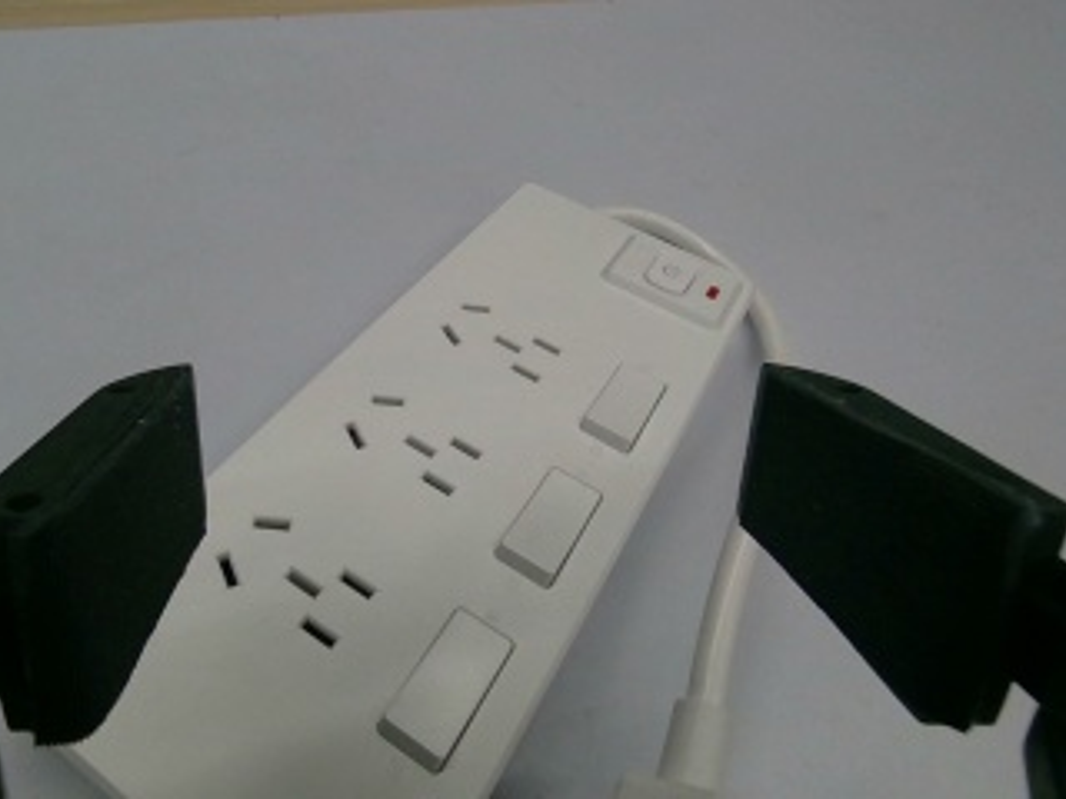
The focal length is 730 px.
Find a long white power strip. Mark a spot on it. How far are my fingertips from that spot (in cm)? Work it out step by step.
Where the fingertips would meet: at (491, 412), depth ≈ 11.2 cm
Long white power strip: at (454, 501), depth ≈ 16.7 cm
Ahead = object depth − fingertip depth = 16.7 − 11.2 = 5.5 cm
Right of the fingertips ≈ -0.3 cm
Down from the fingertips ≈ 2.1 cm
Straight-line distance = √(ahead² + right² + down²) = √(5.5² + (-0.3)² + 2.1²) = 5.9 cm
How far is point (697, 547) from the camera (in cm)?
19.5
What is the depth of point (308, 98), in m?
0.319
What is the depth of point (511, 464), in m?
0.175
